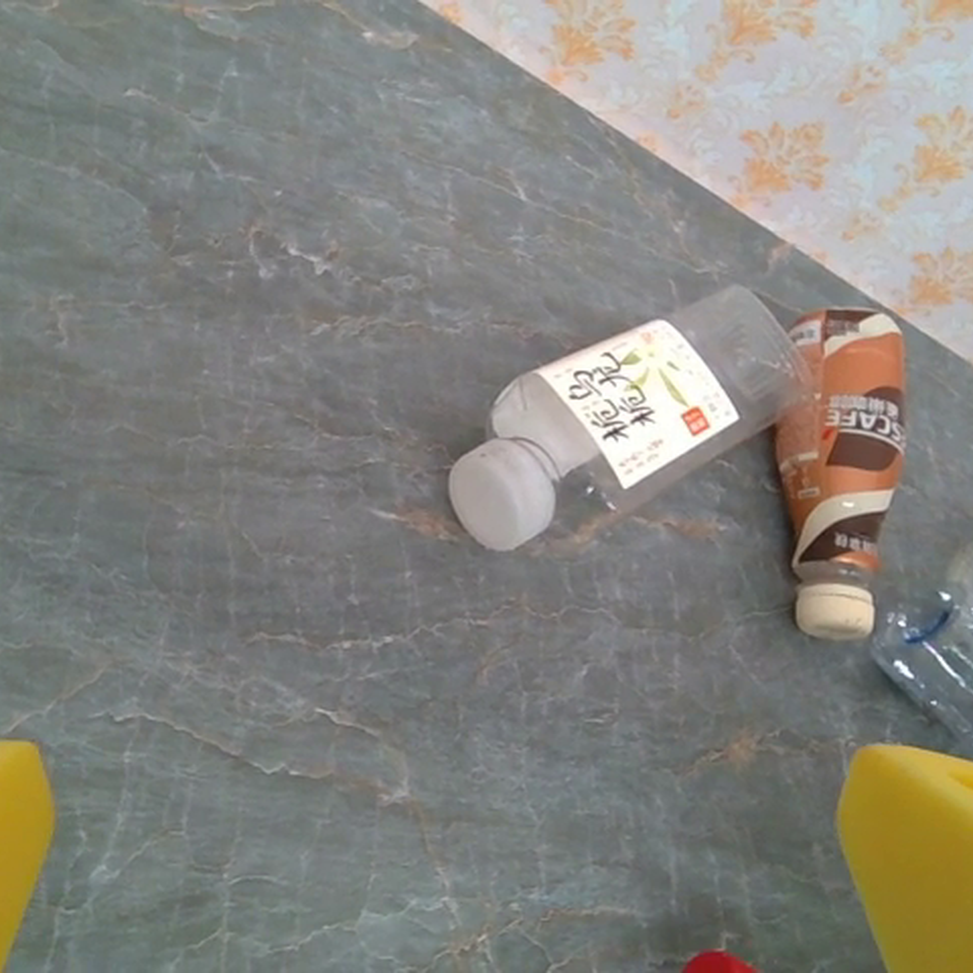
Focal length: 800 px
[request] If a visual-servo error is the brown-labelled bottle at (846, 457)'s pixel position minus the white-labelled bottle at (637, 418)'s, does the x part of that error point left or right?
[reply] right
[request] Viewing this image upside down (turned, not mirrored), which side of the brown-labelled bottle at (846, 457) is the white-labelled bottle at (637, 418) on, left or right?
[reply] right
